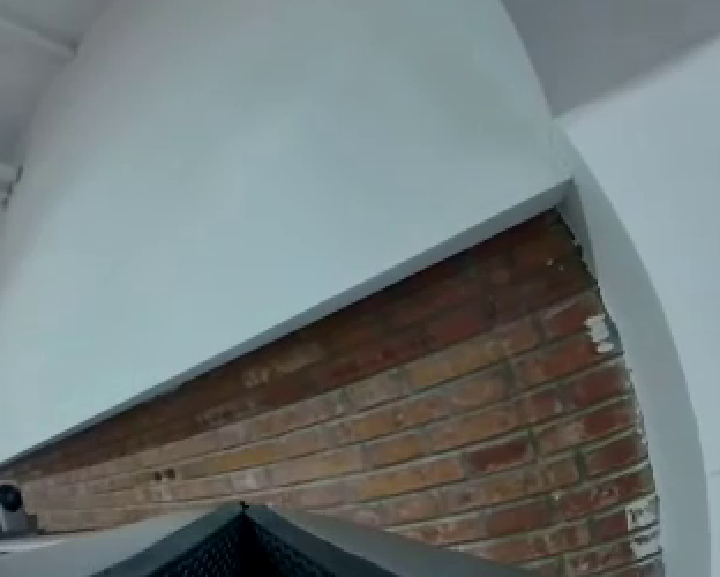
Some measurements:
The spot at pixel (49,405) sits 82.0 cm from the camera.
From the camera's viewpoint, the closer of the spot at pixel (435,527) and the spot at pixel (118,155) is the spot at pixel (435,527).
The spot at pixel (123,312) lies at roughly 74.1 cm from the camera.
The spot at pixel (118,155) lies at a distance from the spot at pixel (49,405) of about 88.1 cm.
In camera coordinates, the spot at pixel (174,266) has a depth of 69.9 cm.
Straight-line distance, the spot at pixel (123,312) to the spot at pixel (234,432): 42.4 cm.
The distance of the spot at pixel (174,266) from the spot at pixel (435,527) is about 76.0 cm.
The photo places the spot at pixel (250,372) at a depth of 75.6 cm.
